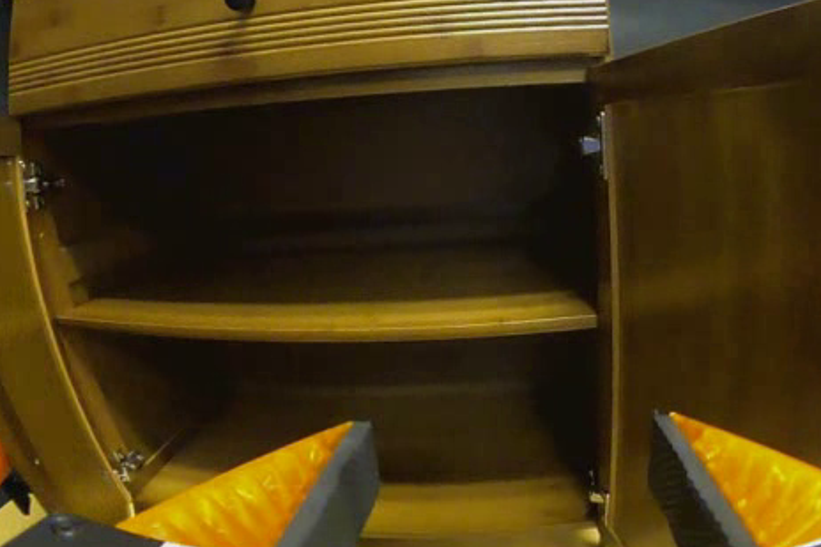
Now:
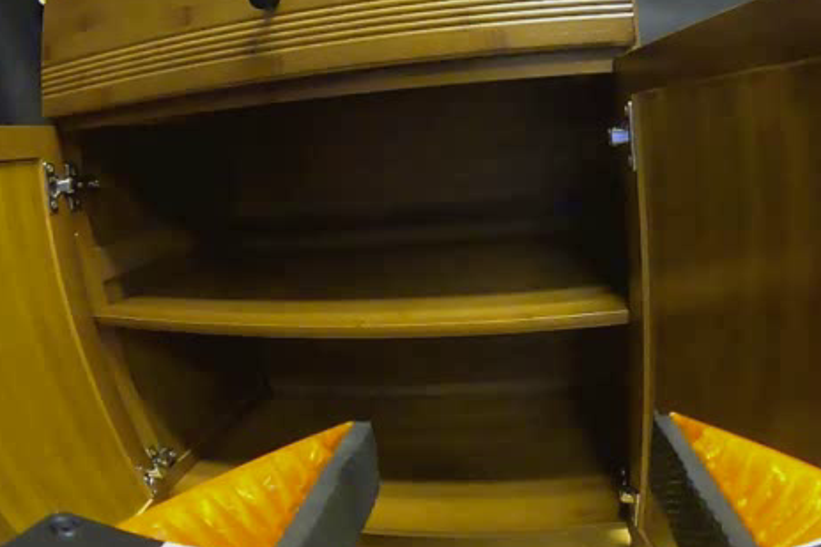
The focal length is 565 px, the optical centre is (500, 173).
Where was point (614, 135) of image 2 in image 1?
[586, 144]
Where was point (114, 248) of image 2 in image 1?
[77, 249]
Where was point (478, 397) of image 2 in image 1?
[442, 399]
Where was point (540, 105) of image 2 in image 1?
[505, 110]
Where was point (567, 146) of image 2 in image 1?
[534, 153]
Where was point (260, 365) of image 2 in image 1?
[224, 367]
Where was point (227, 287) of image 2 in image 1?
[193, 290]
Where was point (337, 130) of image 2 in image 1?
[302, 131]
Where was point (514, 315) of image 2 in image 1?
[483, 319]
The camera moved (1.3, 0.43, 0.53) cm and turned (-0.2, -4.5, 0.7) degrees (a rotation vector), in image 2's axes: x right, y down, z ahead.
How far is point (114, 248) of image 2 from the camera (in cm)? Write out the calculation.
In image 1: (77, 249)
Lens distortion: too large to triangulate
Depth ≈ 53.4 cm
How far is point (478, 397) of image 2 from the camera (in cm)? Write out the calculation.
In image 1: (442, 399)
Lens distortion: too large to triangulate
Depth ≈ 80.0 cm
